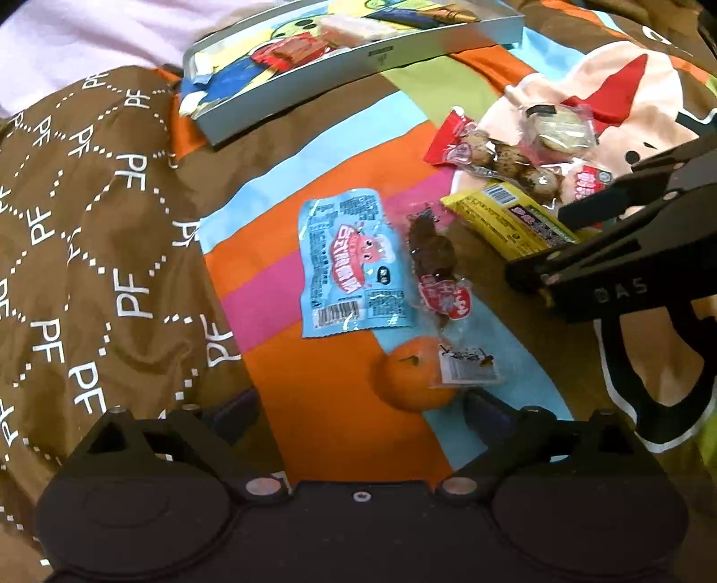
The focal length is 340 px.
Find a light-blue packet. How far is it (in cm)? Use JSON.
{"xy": [354, 270], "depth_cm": 18.8}
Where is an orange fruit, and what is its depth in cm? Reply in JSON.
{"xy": [409, 373], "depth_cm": 14.2}
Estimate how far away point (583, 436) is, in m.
0.07
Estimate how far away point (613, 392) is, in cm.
13.4
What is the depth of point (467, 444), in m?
0.14
